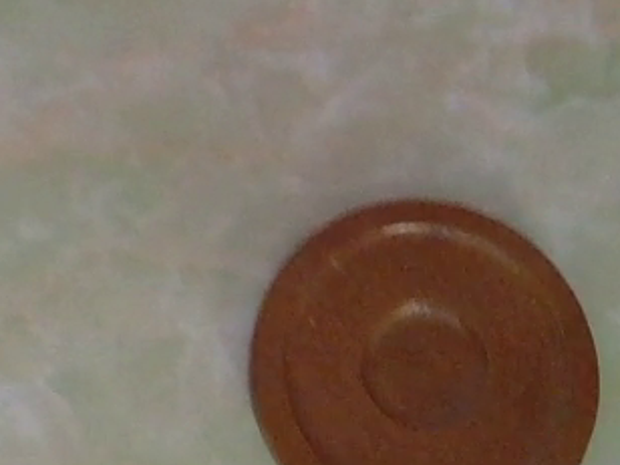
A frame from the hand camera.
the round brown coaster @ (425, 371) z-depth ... 9.9 inches
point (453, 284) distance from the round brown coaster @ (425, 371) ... 1.2 inches
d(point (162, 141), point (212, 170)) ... 0.8 inches
